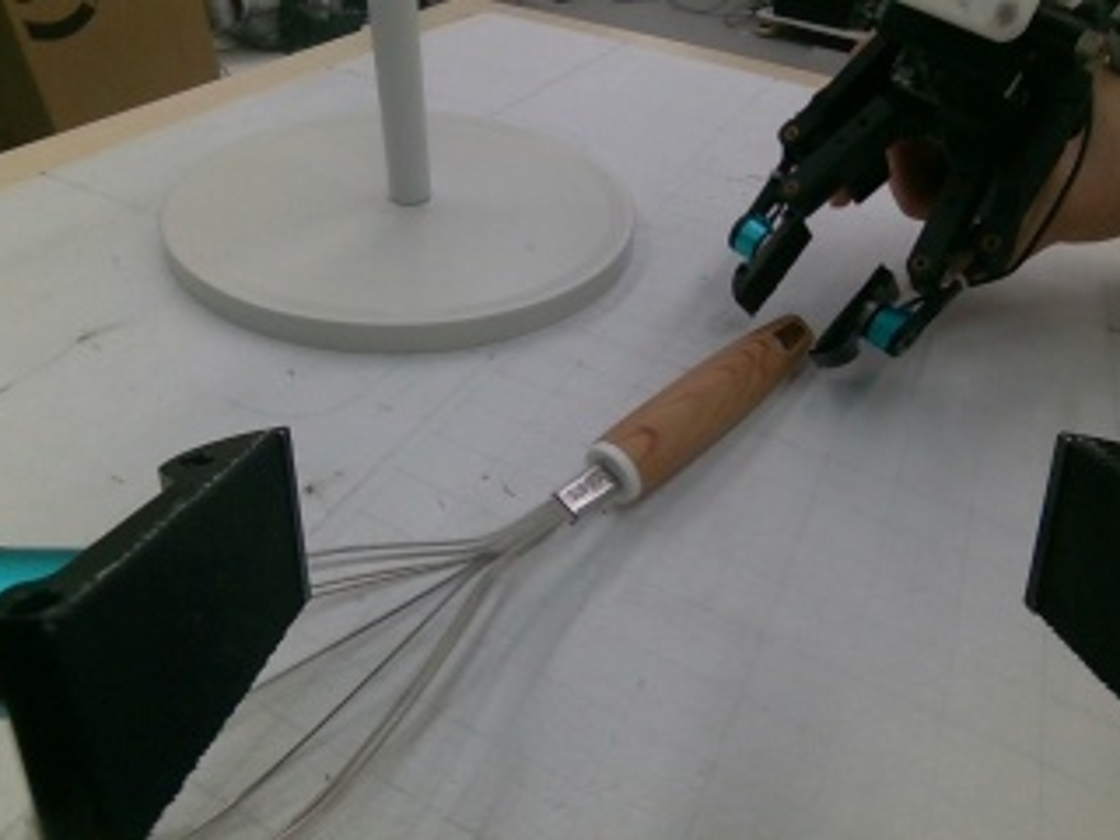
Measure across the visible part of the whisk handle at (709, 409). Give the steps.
Actual size ≈ 2.3 cm
Endpoints: (683, 375), (726, 431)
Size in pixels = √((726 − 683)² + (431 − 375)²) = 71 px
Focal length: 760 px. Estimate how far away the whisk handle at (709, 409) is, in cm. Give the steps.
Depth = focal length × actual size / size in pixels = 760 × 2.3 / 71 = 24.6 cm
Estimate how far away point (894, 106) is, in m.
0.276
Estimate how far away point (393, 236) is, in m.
0.326
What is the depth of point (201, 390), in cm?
25.7
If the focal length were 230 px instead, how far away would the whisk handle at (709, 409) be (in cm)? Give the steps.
Depth = focal length × actual size / size in pixels = 230 × 2.3 / 71 = 7.5 cm
